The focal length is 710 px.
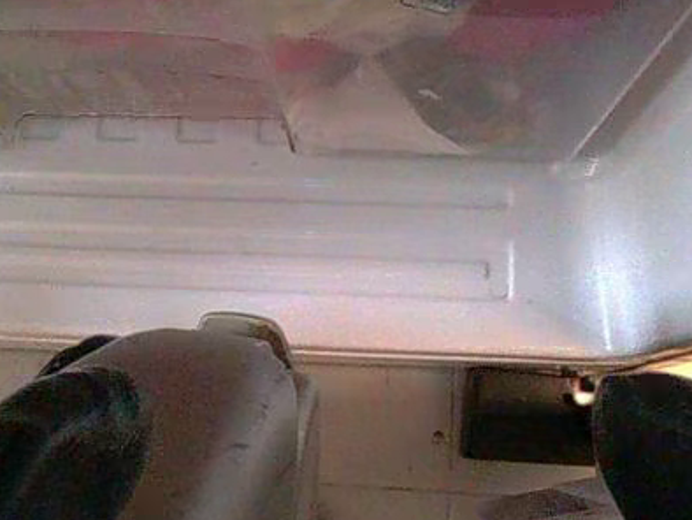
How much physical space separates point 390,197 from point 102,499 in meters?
0.352

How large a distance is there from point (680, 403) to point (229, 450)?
8.3 centimetres

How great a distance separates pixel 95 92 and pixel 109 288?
0.381ft

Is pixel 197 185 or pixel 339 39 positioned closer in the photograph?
pixel 339 39

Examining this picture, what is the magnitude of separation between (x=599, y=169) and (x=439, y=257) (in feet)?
0.331

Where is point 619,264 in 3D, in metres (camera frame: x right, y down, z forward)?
(0.154, 0.003, 0.406)

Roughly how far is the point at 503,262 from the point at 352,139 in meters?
0.115

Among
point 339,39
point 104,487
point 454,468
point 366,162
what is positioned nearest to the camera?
point 104,487

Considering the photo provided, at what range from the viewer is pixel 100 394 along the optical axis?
3.48 inches

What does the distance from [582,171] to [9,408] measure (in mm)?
380

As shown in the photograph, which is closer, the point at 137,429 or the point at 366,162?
the point at 137,429

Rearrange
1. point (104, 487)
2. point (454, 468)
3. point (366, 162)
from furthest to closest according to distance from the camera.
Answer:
point (454, 468), point (366, 162), point (104, 487)

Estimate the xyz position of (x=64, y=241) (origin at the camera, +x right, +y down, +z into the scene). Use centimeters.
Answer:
(-17.2, -1.1, 43.3)

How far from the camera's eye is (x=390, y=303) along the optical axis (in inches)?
16.91

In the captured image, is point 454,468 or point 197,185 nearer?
point 197,185

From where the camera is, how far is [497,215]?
426 mm

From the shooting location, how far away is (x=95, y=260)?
1.429 feet

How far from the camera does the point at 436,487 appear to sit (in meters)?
0.535

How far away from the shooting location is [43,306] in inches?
17.10

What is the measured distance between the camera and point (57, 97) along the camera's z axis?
402 mm

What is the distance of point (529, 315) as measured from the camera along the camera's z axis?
1.385 feet

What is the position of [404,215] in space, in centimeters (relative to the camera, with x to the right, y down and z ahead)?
(3.5, -2.6, 42.7)

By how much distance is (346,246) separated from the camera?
0.431 meters
